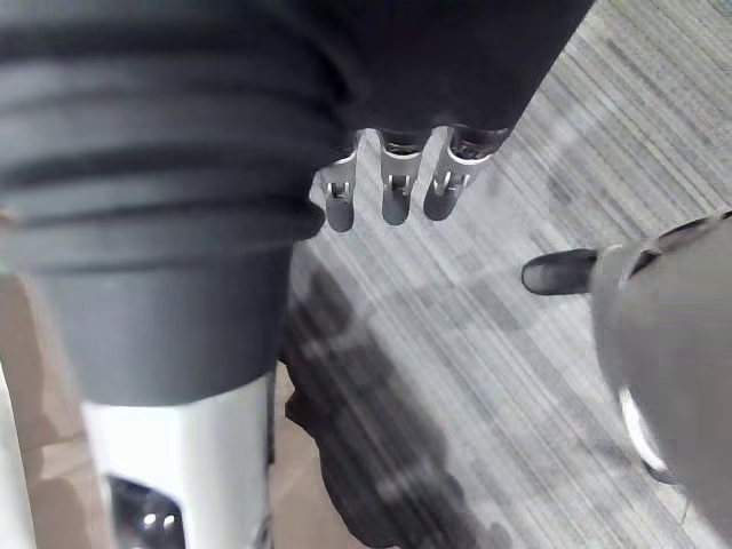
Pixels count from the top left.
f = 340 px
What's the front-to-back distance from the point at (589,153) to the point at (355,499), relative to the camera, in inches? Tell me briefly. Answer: Approximately 4 inches.
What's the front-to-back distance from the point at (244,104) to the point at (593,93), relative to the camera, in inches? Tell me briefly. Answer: Approximately 20 inches.
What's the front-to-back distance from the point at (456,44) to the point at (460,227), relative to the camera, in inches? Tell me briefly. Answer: Approximately 21 inches.
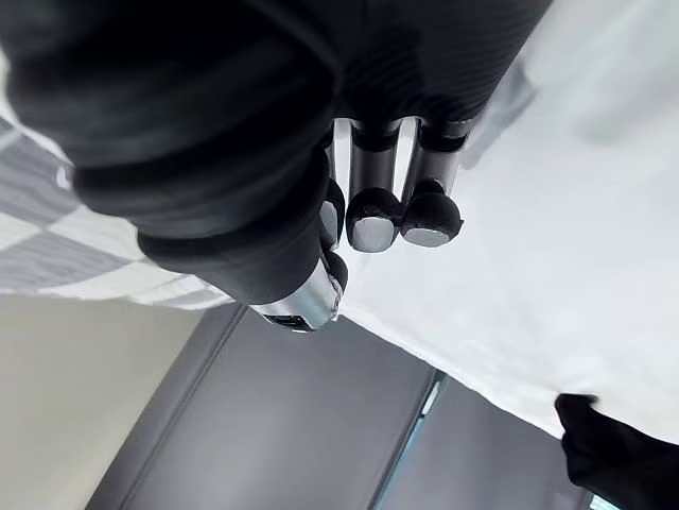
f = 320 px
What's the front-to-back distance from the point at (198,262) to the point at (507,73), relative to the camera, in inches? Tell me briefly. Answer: Approximately 2 inches.
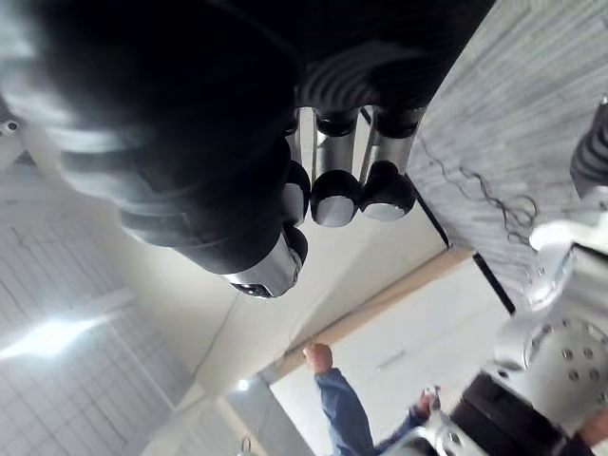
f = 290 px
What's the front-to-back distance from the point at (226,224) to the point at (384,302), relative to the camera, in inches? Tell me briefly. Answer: Approximately 59 inches.
